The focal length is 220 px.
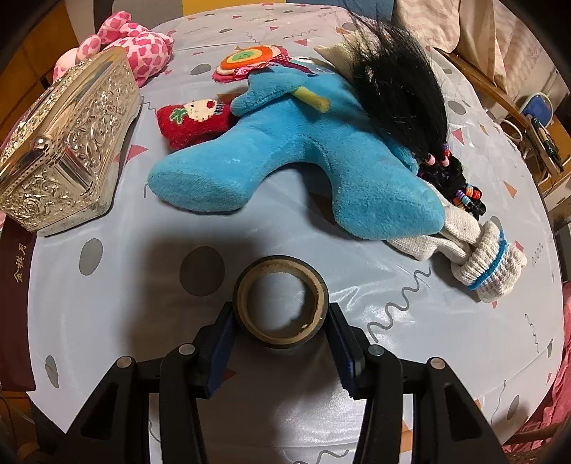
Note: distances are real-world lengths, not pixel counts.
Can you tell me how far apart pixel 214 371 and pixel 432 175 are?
0.591ft

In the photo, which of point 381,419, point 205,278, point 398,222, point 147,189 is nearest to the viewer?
point 381,419

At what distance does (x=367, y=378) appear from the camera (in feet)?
0.216

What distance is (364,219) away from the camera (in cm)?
10.9

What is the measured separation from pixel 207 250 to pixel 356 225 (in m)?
0.091

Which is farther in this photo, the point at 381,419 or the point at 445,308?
the point at 445,308

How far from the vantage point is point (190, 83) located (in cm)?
20.0

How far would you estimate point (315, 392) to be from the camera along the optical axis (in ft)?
0.343

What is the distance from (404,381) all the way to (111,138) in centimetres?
24.8

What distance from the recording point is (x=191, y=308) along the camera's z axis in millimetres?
121

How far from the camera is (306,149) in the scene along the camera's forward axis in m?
0.123

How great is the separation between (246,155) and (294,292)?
83 mm

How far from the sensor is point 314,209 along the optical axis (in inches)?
5.74

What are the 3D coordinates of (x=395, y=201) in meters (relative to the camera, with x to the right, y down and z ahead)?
(0.057, -0.024, 0.096)

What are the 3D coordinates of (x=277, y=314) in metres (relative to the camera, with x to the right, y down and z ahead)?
(-0.002, 0.037, 0.122)

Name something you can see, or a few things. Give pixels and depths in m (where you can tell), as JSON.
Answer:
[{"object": "dark tape roll", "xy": [282, 302], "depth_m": 0.124}, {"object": "pink plush", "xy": [139, 45]}, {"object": "silver box", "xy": [67, 153]}, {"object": "white sock", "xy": [478, 263]}, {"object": "red sock", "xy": [192, 119], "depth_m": 0.129}, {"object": "big blue plush", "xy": [304, 157], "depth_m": 0.130}]

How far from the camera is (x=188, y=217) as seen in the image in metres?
0.141
